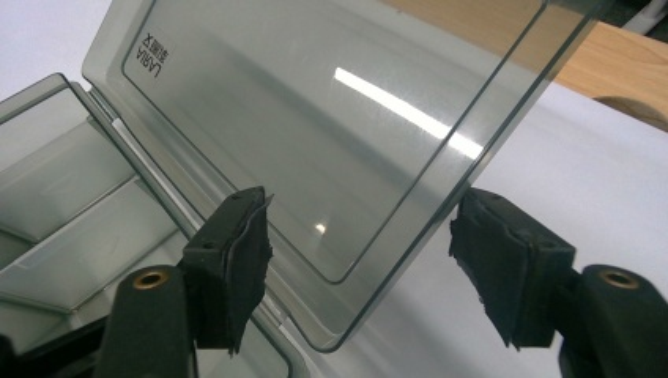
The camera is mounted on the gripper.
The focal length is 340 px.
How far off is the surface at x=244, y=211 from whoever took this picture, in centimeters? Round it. about 8 cm
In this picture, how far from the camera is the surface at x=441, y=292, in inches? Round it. about 6 in
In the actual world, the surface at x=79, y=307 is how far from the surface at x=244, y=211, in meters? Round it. about 0.12 m
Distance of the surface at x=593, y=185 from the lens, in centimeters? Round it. about 16 cm
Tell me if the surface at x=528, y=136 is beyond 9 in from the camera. no
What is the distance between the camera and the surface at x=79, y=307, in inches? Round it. about 6 in
